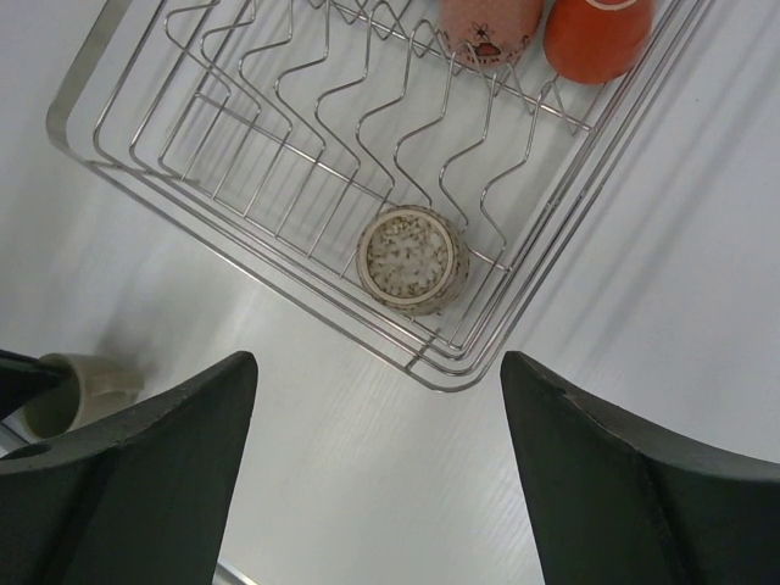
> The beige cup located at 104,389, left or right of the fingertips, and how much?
20.4cm to the left
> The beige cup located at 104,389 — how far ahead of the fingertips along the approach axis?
9.0cm
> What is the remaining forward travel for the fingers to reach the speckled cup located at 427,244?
13.0cm
